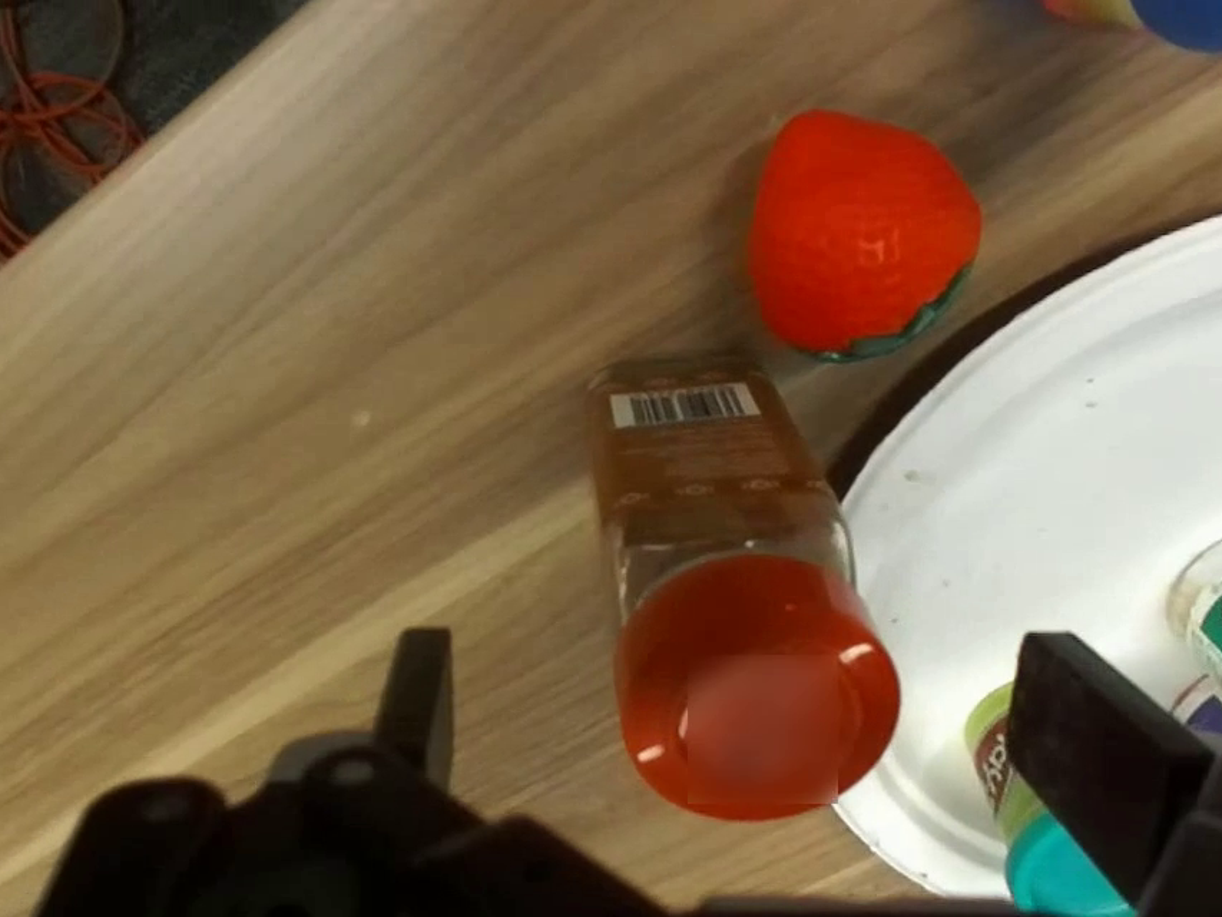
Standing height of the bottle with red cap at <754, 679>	4.3 inches
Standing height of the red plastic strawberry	1.7 inches
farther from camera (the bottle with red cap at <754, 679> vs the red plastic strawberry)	The red plastic strawberry
